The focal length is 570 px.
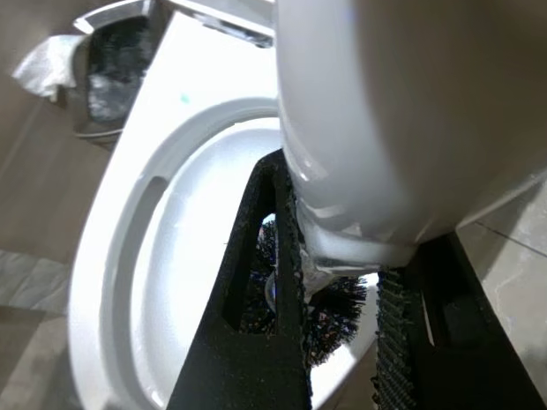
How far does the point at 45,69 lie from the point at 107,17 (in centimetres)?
12.8

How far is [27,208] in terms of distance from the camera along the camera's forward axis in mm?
1034

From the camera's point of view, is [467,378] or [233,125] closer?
[467,378]

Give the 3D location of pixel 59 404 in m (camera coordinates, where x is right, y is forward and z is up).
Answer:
(-0.422, 1.134, -0.392)

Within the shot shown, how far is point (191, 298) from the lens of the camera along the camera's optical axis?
74.7 cm

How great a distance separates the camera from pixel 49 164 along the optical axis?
1030mm

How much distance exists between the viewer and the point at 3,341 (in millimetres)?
1136

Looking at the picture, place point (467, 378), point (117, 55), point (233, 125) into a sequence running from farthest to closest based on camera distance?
point (117, 55) → point (233, 125) → point (467, 378)

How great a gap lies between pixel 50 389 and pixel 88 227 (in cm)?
62.7

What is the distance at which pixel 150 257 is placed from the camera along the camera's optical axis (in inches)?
28.58

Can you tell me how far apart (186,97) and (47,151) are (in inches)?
17.99

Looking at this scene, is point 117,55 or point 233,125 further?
point 117,55

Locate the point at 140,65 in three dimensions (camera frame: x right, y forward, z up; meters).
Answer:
(-0.235, 1.012, 0.248)

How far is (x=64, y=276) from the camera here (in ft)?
3.260

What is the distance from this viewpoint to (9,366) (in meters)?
1.176

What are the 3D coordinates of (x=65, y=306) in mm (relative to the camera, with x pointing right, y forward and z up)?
(-375, 1037, -182)

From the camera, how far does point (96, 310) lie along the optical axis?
2.150 ft

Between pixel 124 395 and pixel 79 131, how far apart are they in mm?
416

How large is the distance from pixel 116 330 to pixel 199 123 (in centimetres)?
26.2

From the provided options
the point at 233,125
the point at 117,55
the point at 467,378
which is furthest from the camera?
the point at 117,55

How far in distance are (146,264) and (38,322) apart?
1.958 ft

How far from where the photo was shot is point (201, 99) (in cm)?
65.9
